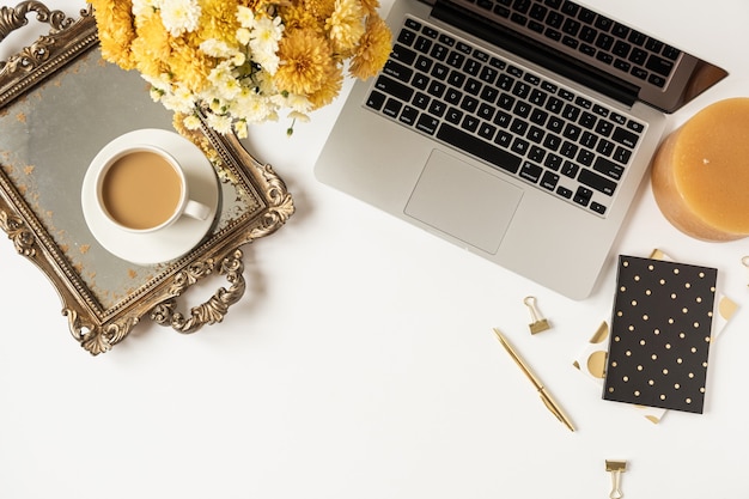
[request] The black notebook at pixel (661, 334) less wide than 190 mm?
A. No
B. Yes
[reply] B.
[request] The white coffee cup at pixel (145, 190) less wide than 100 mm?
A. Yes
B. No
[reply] A.
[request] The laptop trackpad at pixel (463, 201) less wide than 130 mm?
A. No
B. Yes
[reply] B.
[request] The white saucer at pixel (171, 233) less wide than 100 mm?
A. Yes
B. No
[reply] B.
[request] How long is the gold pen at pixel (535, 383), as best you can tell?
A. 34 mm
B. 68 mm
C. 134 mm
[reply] C.
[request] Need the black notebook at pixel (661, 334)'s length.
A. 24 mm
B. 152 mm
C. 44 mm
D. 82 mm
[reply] B.
